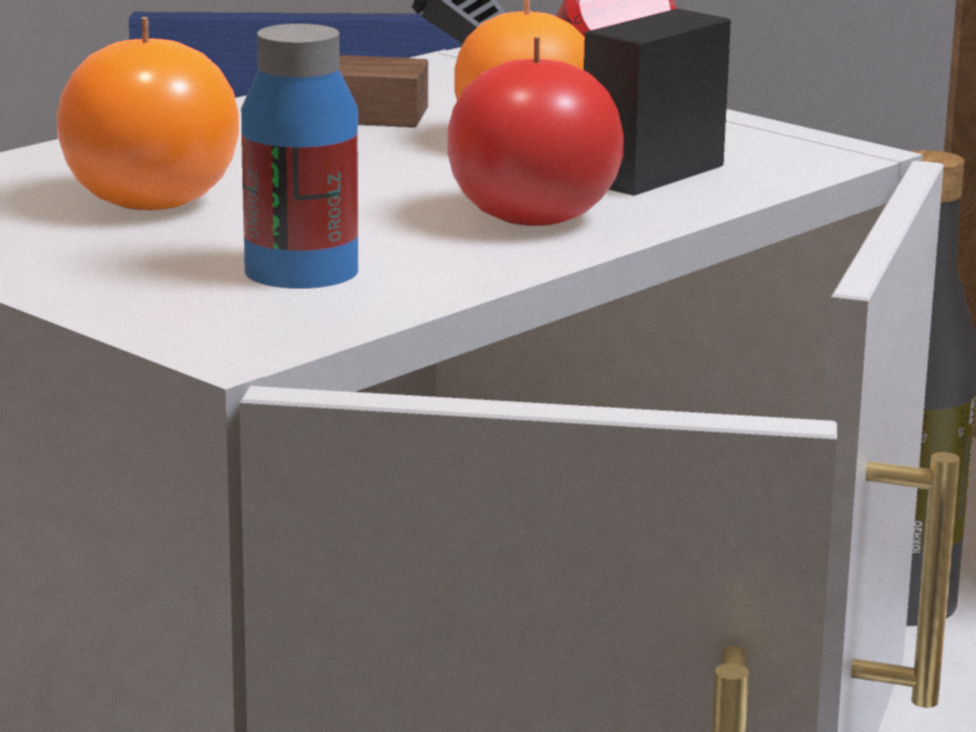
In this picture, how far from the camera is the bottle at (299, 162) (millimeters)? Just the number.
906
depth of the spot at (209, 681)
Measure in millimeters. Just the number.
872
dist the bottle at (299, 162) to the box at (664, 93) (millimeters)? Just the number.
200
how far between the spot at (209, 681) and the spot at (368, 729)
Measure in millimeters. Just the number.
62
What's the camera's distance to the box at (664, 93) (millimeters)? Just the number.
1039
